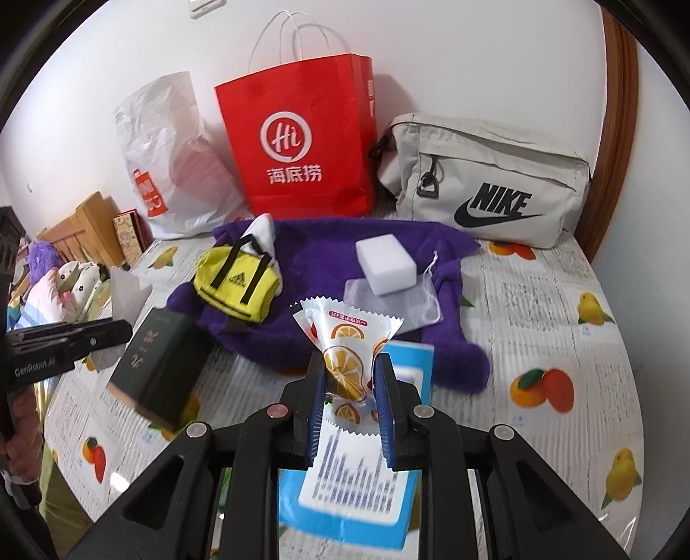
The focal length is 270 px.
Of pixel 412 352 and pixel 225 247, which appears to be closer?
pixel 412 352

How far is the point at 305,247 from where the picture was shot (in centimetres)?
39.4

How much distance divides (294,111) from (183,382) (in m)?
0.380

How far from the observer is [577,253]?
0.350m

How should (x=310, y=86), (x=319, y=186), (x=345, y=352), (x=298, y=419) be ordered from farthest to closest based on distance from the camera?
(x=319, y=186) → (x=310, y=86) → (x=345, y=352) → (x=298, y=419)

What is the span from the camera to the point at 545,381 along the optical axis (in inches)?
8.47

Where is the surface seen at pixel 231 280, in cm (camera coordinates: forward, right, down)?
(30.7, -14.7, -1.6)

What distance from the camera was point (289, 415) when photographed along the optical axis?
3.01 inches

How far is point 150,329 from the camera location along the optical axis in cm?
23.3

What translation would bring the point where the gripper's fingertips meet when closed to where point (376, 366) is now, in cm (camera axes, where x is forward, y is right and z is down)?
(-2.1, 1.0, -0.5)

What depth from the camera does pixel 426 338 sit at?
0.797 feet

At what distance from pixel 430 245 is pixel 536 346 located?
0.613 ft

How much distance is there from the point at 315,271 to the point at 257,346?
0.144 meters

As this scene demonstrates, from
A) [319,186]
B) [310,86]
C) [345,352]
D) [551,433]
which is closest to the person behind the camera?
[345,352]

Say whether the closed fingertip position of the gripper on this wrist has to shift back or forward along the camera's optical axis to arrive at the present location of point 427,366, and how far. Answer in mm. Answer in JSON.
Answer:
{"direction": "forward", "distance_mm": 61}

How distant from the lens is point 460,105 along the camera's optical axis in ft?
1.163

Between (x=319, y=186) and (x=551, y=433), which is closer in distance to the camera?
(x=551, y=433)

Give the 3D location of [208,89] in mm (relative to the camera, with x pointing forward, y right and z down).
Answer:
(380, -304, -435)

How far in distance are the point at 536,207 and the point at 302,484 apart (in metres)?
0.433

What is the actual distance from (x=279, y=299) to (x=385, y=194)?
0.296 m

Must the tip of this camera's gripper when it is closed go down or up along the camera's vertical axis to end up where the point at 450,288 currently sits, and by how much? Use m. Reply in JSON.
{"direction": "up", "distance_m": 0.041}

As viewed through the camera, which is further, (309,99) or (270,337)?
(309,99)

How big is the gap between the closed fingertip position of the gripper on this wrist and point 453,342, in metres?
0.134

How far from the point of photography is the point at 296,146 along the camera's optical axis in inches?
13.93

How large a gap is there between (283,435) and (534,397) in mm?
255

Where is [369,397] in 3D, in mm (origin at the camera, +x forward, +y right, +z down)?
(112, 8, 47)

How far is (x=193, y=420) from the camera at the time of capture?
22.4cm
